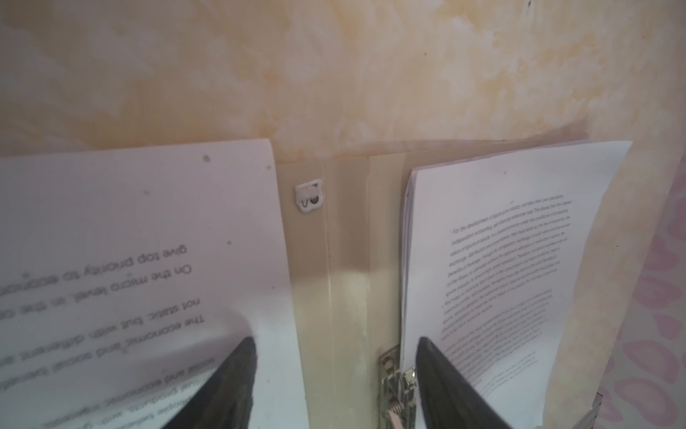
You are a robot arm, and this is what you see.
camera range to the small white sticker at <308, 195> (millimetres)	99
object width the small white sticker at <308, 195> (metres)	0.012
